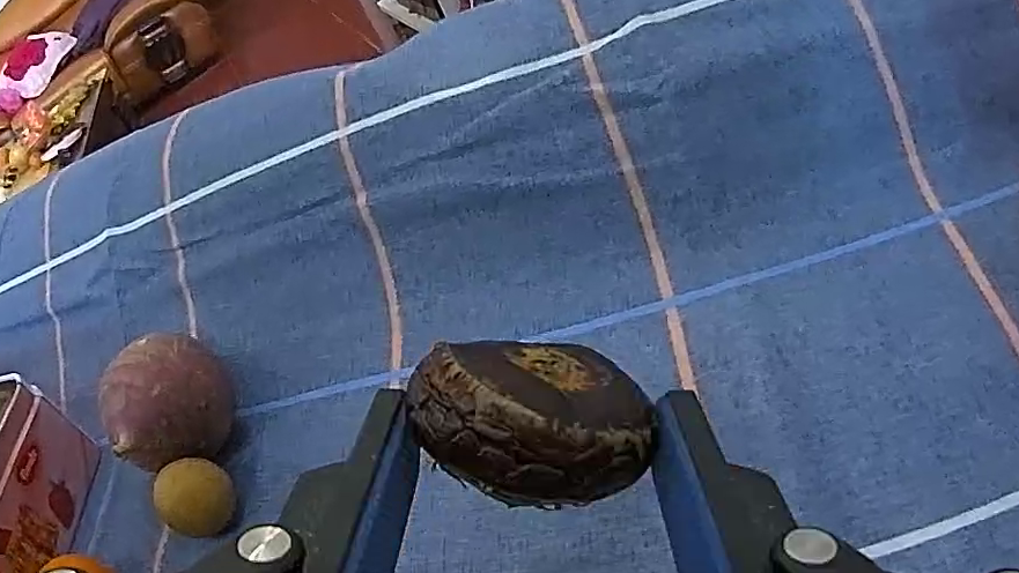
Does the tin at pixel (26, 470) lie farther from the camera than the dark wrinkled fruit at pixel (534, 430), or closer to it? Farther
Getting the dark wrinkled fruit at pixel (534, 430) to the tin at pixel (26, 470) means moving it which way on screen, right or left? Left
